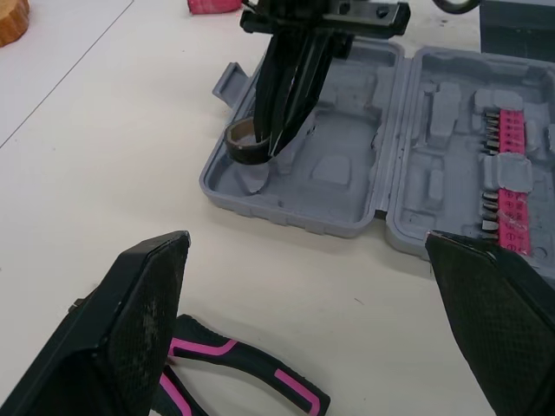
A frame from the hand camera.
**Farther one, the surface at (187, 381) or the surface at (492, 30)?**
surface at (492, 30)

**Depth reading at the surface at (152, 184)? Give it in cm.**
25.8

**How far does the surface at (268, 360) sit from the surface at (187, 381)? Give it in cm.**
4.7

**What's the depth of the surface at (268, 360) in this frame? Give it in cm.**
18.3

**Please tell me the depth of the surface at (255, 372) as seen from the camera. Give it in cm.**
18.1

